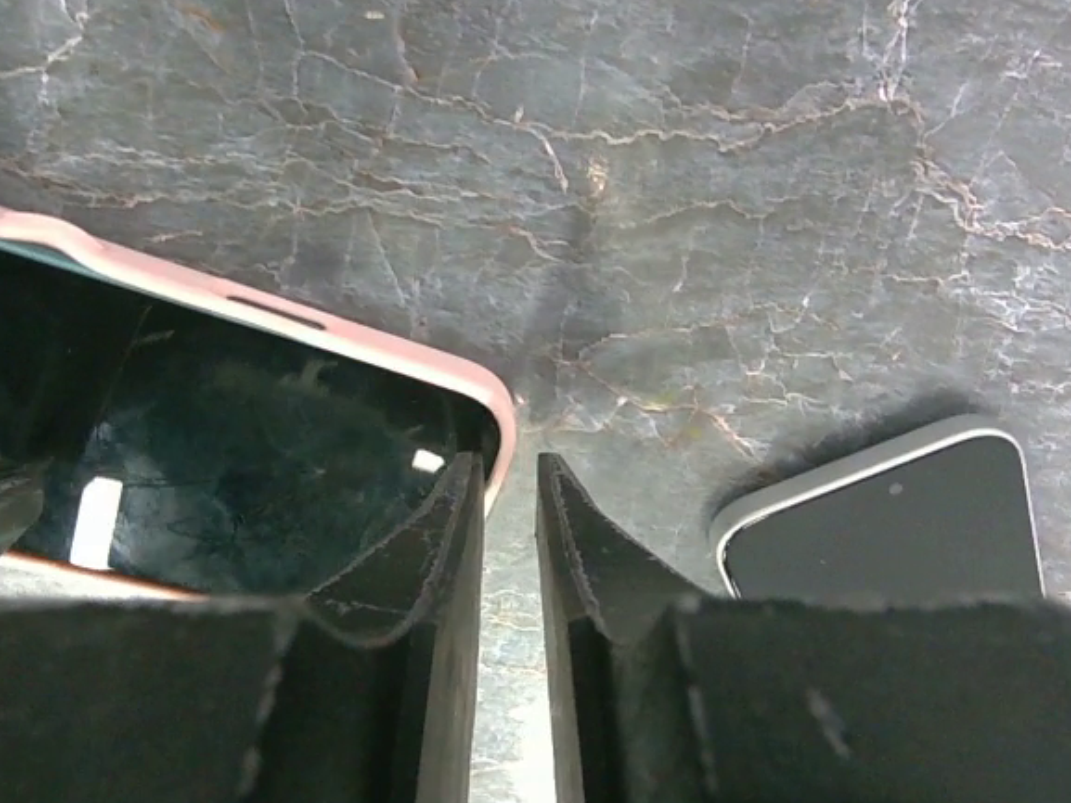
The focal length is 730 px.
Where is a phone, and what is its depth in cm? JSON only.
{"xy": [917, 520], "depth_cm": 16.5}
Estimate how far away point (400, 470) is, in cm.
15.0
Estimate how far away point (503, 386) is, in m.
0.154
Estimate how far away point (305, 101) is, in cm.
12.9
